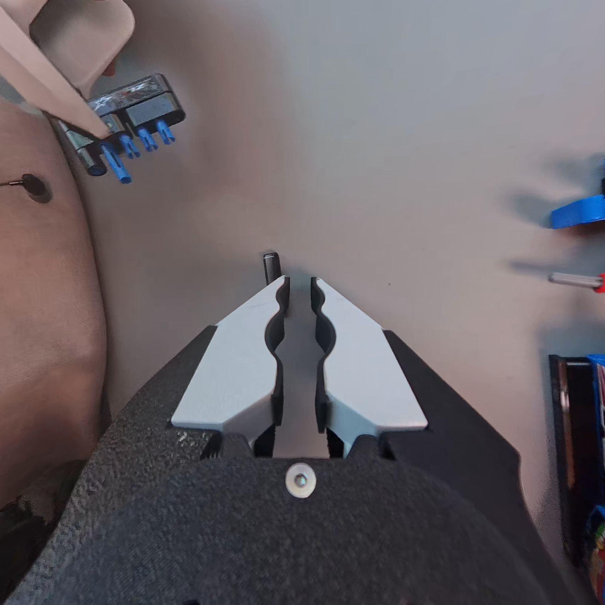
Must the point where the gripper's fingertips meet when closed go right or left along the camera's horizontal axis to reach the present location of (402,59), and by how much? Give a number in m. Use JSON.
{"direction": "right", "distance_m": 0.050}

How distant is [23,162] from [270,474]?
0.284m

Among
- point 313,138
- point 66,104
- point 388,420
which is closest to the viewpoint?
point 388,420

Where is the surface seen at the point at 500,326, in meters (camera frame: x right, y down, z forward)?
(0.096, 0.012, 0.123)

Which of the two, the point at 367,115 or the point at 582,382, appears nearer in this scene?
the point at 582,382

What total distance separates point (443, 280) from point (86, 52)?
0.200 m

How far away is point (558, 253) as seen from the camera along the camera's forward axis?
0.112 m

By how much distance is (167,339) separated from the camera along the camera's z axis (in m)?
0.211

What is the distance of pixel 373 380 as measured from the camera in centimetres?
7.5

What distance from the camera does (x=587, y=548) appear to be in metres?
0.111

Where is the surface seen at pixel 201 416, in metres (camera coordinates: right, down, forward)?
(-0.026, 0.029, 0.065)

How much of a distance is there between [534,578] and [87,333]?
0.900 feet

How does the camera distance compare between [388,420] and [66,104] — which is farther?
[66,104]

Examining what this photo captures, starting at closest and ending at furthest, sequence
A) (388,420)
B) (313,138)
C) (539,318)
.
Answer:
1. (388,420)
2. (539,318)
3. (313,138)

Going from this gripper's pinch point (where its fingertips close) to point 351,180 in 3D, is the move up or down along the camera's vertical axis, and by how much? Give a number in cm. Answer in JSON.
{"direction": "up", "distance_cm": 5.4}

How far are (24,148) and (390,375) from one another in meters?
0.299

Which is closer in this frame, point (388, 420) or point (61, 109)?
point (388, 420)

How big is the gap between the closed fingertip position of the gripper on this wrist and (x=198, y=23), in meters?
0.182

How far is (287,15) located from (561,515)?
0.975 feet

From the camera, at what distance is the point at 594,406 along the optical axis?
108mm

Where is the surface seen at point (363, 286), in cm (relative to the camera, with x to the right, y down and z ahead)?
(3.5, -0.9, 14.6)

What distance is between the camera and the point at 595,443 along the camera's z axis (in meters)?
0.109

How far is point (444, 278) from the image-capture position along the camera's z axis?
0.130 metres

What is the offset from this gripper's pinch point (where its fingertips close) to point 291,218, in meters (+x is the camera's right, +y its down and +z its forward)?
(-0.007, -0.038, 0.006)

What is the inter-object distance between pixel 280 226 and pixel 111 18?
0.391 ft

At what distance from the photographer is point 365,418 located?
0.065 meters

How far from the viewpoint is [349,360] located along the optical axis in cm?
8.2
